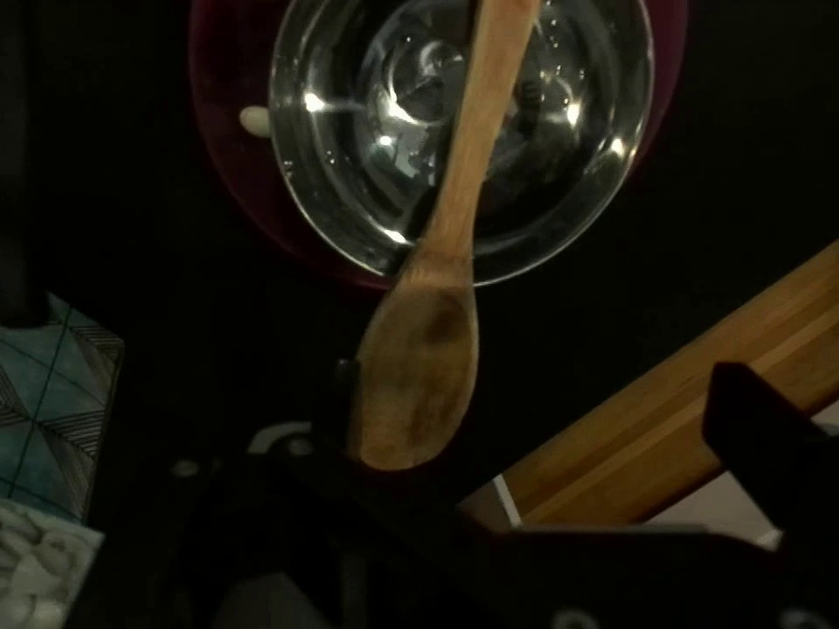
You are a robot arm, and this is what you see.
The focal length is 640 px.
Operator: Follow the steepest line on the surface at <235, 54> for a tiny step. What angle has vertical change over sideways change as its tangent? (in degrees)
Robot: 21
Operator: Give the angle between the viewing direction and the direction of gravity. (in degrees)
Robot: 39
